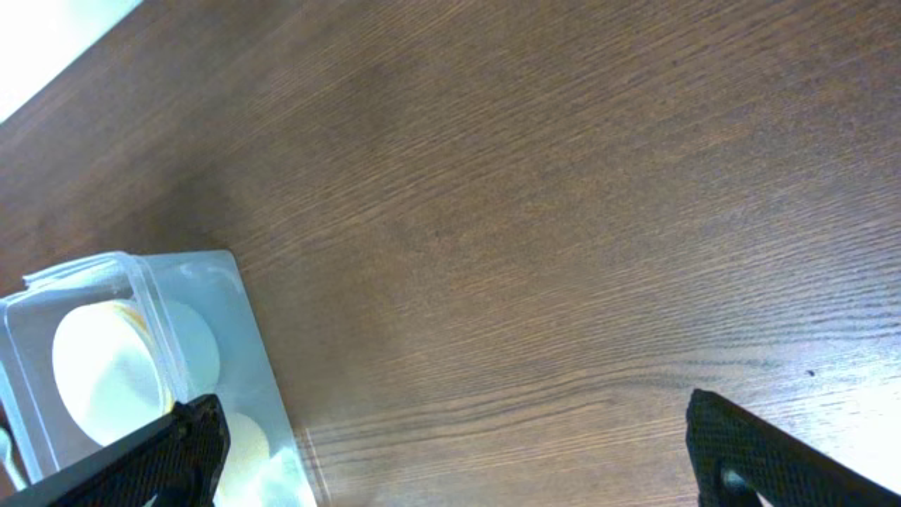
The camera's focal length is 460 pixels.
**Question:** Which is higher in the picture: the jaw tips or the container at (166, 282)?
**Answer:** the container at (166, 282)

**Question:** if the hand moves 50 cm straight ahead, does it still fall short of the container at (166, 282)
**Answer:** no

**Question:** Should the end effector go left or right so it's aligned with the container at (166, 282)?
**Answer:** left

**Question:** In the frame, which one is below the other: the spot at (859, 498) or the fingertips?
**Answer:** the spot at (859, 498)

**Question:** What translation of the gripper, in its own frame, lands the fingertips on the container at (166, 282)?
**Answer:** left 19.6 cm / down 7.9 cm / forward 20.5 cm

